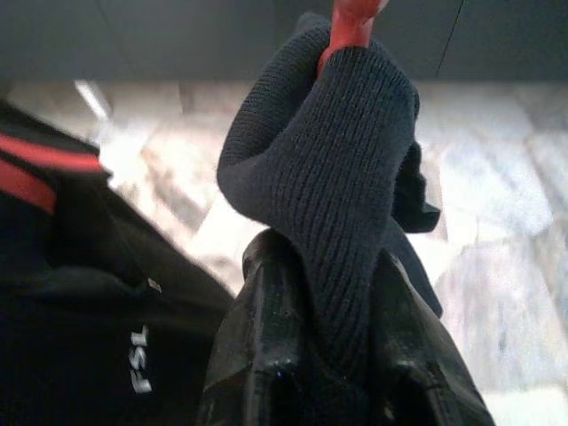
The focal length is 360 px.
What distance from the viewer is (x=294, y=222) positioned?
65 millimetres

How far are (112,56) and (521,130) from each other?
1.179 meters

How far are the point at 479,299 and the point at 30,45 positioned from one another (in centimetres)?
126.4

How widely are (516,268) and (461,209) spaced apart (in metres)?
0.192

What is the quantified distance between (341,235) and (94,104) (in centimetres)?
131.6

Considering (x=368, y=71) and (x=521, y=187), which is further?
(x=521, y=187)

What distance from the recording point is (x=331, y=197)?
0.064 metres

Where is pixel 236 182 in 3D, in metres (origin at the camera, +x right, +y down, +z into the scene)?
(-0.012, -0.007, 0.087)

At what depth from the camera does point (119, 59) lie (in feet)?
3.038

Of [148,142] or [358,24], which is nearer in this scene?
[358,24]

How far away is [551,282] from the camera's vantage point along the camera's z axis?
2.765ft

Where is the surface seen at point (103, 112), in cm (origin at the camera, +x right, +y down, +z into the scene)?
(-60.0, -33.6, 119.4)

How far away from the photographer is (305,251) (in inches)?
2.53

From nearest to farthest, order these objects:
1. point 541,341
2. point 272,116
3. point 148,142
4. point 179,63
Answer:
point 272,116, point 541,341, point 179,63, point 148,142

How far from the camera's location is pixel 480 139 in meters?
1.074

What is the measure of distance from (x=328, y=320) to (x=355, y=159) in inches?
1.15

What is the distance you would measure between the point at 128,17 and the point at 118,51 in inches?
4.26

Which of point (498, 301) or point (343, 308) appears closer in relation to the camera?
point (343, 308)

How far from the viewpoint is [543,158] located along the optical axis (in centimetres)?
102.4

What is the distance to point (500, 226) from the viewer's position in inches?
36.39

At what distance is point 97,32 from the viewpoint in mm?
866

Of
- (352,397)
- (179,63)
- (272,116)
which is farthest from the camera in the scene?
(179,63)

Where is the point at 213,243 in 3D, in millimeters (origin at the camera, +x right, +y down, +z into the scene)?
(-187, 79, 949)
